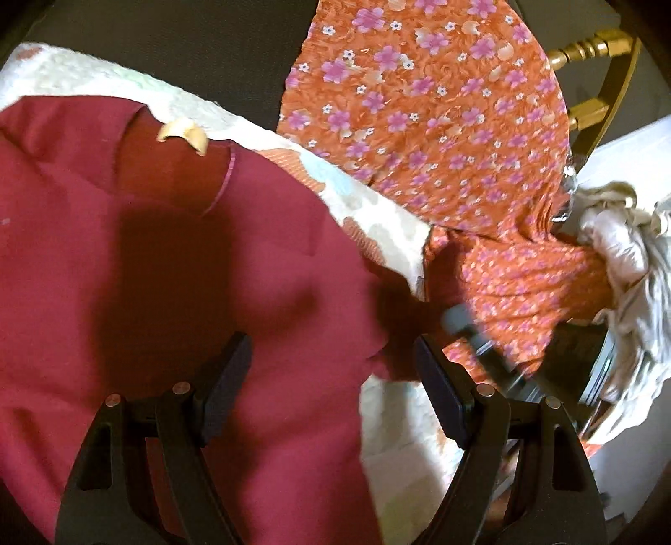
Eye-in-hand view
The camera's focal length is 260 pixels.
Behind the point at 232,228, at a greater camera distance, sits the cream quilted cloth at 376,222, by 19 cm.
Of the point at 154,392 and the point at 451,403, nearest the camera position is the point at 451,403.
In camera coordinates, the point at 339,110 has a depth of 27 cm.
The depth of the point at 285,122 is 29 cm.
